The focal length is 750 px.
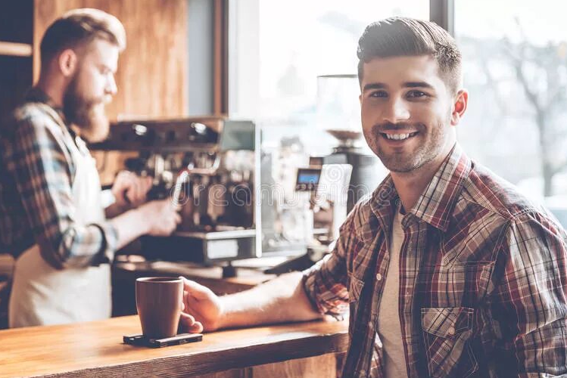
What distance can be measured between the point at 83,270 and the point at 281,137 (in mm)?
1354

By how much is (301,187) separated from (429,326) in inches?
44.7

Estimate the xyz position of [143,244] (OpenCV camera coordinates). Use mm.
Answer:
(-610, 242, 3258)

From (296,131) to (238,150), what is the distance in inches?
33.3

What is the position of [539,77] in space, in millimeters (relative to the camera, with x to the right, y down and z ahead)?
(910, -397, 2653)

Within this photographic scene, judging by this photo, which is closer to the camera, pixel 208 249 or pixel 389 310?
pixel 389 310

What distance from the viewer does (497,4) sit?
278 cm

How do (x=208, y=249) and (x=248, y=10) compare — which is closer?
(x=208, y=249)

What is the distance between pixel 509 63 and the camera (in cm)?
275

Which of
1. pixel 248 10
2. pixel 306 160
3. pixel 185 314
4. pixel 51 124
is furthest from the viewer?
pixel 248 10

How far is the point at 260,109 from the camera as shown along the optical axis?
13.9 ft

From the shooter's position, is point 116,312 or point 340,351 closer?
point 340,351

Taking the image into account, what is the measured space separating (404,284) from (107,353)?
2.07 feet

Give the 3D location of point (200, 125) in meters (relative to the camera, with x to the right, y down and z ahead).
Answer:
(-0.35, -0.27, 3.16)

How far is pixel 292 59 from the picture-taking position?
3920 mm

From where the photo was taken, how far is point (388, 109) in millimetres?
1660

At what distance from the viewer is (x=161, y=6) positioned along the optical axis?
427 cm

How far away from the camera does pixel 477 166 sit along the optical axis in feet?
5.35

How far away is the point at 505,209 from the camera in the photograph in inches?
57.7

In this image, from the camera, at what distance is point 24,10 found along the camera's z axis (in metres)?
3.92

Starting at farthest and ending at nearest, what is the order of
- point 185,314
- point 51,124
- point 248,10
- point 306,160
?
point 248,10 → point 306,160 → point 51,124 → point 185,314

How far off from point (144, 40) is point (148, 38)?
0.09 ft

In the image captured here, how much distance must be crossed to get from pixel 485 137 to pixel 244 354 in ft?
5.37
